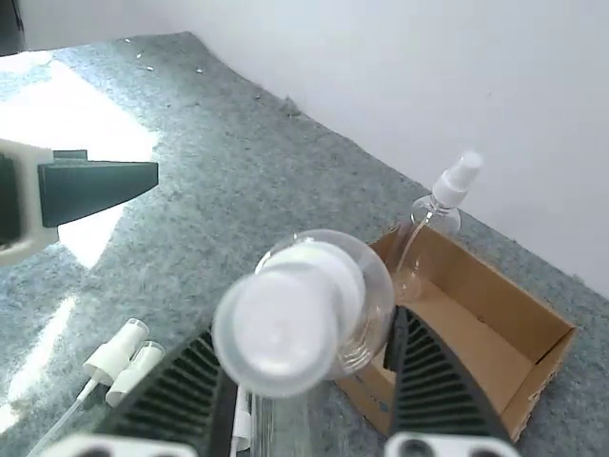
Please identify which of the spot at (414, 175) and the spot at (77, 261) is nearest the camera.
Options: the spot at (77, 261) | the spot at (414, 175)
the spot at (77, 261)
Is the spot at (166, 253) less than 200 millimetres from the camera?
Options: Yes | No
No
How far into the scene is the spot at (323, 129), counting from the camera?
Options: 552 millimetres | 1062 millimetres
552 millimetres
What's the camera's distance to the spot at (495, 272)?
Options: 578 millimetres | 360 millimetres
360 millimetres
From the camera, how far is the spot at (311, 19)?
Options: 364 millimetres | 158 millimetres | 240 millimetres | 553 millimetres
553 millimetres
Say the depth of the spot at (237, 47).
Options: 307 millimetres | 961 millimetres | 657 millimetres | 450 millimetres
657 millimetres
